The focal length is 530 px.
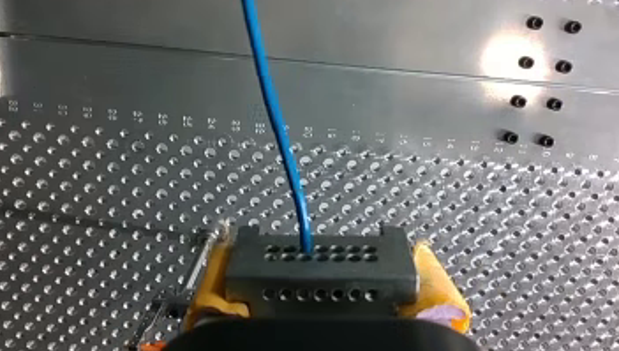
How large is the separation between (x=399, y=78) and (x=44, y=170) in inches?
11.95

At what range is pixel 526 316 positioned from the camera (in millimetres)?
489

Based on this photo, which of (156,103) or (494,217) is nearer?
(156,103)

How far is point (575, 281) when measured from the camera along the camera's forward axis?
48.0 cm

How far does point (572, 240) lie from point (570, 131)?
0.100m

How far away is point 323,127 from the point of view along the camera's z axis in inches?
17.27

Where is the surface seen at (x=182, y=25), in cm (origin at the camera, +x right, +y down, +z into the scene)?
(-9.8, -11.6, 41.6)

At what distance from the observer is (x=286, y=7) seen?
412 millimetres

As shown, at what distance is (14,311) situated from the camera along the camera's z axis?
48.7cm

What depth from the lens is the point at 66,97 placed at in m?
0.432

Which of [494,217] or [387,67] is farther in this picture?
[494,217]

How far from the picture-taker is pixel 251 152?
0.445m

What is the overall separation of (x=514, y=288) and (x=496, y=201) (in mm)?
88

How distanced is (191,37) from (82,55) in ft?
0.287

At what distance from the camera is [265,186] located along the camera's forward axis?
1.486ft

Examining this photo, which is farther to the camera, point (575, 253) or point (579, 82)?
point (575, 253)

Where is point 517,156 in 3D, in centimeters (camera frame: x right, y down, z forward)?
(17.5, -1.6, 44.6)
